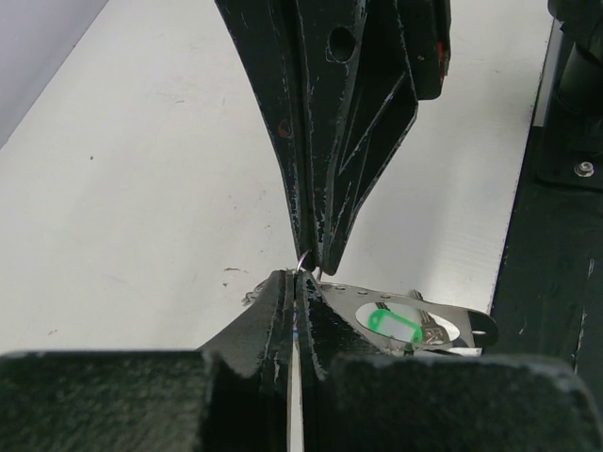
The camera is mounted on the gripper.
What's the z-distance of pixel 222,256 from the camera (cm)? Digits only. 41.9
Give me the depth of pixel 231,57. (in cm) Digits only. 54.9
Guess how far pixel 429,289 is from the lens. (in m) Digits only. 0.344
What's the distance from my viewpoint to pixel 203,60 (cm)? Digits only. 56.4
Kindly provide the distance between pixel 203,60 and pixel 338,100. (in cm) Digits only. 49.9
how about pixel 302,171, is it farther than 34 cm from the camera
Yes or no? no
